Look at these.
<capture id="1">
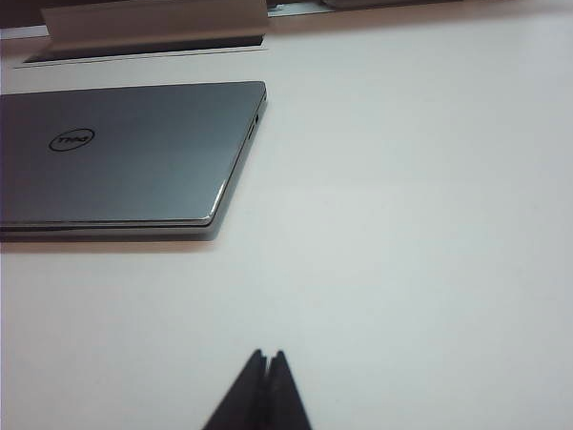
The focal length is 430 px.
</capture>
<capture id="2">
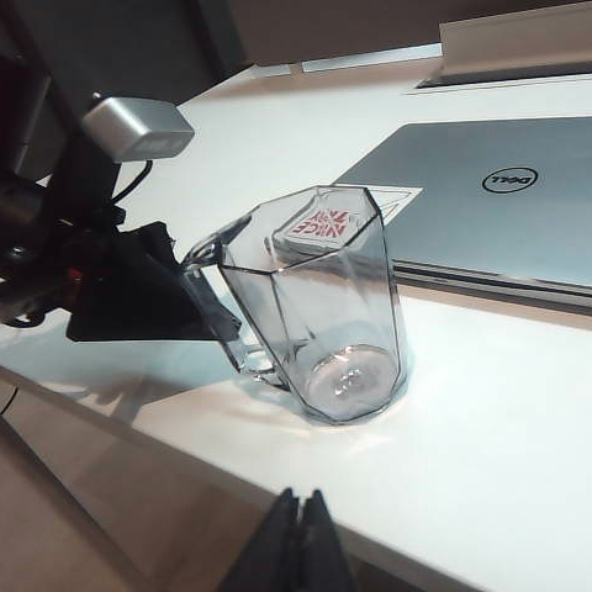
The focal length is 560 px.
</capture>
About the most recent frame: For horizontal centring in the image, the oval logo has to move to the left.
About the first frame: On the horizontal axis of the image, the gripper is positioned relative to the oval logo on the right.
